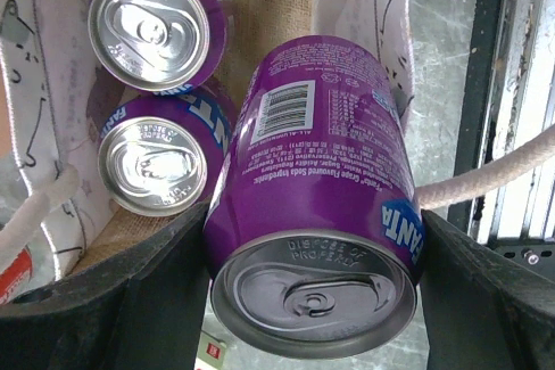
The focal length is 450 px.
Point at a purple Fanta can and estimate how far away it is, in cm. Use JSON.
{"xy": [319, 192], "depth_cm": 10.9}
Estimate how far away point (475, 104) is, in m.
0.360
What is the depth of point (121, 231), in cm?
22.9
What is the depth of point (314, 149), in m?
0.119
